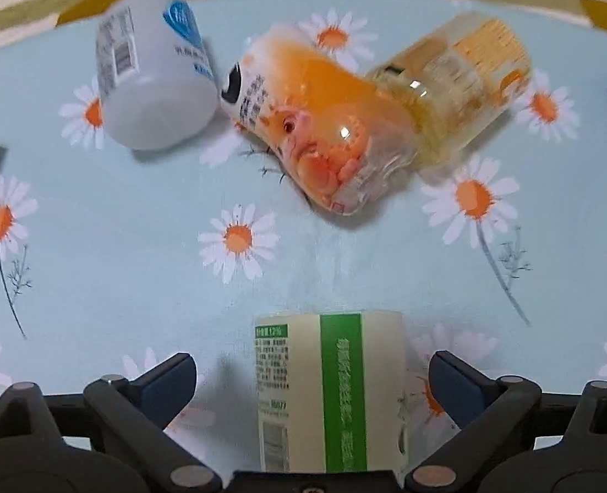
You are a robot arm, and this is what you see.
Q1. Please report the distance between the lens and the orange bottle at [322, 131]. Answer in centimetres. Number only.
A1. 16.3

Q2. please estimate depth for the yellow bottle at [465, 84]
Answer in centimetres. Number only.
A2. 17.0

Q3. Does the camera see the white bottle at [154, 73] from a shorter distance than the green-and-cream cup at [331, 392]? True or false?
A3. false

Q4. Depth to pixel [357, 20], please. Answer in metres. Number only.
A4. 0.243

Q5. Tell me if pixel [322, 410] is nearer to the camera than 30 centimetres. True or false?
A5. true

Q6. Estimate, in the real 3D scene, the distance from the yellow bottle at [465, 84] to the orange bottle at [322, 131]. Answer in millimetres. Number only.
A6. 73

